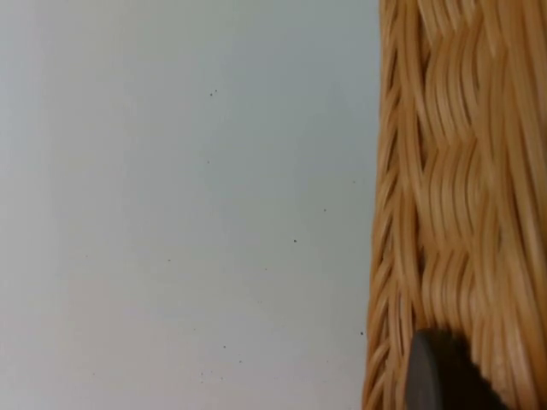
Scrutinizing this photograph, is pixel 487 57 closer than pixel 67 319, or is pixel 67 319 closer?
pixel 487 57

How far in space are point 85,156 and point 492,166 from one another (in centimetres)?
17.7

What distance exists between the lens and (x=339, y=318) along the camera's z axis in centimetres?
24.8

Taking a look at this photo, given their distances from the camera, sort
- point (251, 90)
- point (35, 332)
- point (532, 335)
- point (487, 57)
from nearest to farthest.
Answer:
point (532, 335)
point (487, 57)
point (35, 332)
point (251, 90)

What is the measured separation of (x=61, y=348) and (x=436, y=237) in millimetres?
159

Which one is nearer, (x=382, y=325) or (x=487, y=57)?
(x=487, y=57)

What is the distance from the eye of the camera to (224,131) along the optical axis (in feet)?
0.82

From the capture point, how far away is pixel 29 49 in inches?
8.99

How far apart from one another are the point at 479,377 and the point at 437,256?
3.7cm

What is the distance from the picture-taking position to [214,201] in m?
0.24

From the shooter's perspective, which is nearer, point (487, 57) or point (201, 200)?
point (487, 57)

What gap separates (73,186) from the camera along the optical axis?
22.4 centimetres

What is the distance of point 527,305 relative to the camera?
9.4 cm

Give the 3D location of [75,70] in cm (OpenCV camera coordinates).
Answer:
(-8.9, -6.4, 23.4)

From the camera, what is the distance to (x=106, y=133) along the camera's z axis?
23.3cm

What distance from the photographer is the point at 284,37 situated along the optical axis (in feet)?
0.89

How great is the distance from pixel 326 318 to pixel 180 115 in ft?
0.38

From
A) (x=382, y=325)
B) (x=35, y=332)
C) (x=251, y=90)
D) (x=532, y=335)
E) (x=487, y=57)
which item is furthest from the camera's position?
(x=251, y=90)

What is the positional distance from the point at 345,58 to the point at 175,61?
0.295 feet

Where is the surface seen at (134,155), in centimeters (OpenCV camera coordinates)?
(-6.4, -2.6, 23.5)

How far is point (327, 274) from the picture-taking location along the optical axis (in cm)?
25.0

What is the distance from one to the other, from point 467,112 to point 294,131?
146 mm

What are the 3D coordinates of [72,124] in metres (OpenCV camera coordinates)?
(-0.089, -0.039, 0.229)
